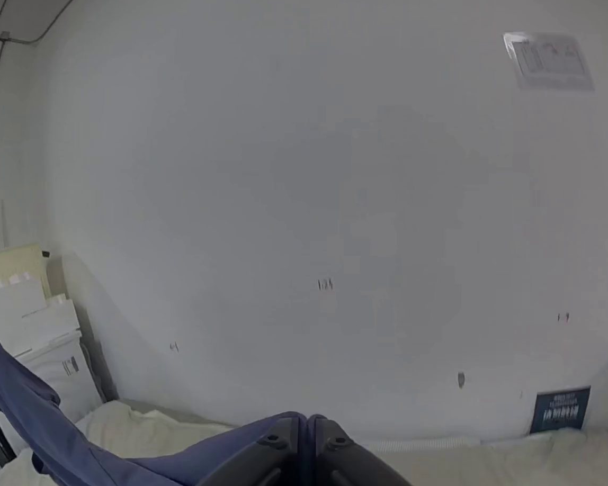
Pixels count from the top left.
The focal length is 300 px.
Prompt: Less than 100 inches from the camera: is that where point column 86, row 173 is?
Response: yes

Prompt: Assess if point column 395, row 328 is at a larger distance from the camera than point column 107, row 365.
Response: no

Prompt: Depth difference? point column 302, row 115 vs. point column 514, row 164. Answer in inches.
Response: 7.1 inches

